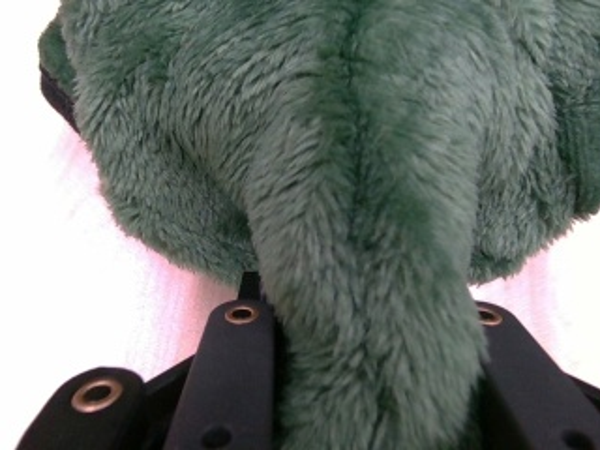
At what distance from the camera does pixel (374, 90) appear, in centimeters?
7.0 centimeters

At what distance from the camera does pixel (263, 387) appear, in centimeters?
5.8 centimeters

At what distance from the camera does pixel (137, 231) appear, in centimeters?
9.2 centimeters

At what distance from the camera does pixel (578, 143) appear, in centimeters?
8.2 centimeters

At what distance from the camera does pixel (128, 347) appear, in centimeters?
13.2 centimeters

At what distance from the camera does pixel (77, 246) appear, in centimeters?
14.3 centimeters

